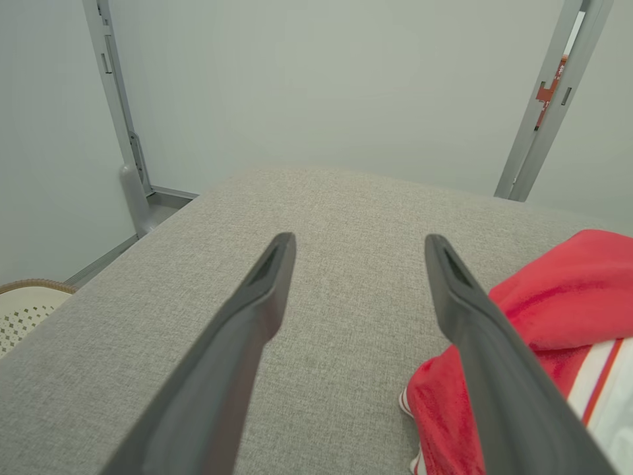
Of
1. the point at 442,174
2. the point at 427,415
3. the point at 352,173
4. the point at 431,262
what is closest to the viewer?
the point at 431,262

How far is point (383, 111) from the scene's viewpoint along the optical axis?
694mm

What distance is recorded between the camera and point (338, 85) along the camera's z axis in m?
0.692

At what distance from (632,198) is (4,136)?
3.858ft

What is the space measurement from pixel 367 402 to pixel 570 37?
2.386 feet

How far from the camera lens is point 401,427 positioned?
18.6cm

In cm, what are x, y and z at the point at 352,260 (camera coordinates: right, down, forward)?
(3.4, 2.2, 29.8)

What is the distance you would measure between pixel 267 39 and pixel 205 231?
0.537 metres

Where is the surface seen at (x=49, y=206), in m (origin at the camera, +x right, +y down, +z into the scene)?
(-0.462, -0.054, 0.589)

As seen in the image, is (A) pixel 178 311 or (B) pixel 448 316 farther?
(A) pixel 178 311

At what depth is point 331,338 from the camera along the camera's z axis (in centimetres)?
23.2

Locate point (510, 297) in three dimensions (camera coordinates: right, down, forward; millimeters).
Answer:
(116, 36, 182)

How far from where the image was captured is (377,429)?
18.6cm

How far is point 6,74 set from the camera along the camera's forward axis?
47.6 centimetres

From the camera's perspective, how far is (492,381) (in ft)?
0.197

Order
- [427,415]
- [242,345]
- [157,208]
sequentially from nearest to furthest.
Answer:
[242,345] < [427,415] < [157,208]

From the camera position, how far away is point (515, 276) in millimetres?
202

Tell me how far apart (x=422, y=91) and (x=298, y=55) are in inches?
10.87

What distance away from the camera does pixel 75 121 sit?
1.936 ft

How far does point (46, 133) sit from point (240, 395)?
67.5cm

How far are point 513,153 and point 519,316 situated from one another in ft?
2.043

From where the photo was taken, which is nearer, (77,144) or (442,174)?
(77,144)

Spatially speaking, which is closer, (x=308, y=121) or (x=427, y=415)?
(x=427, y=415)
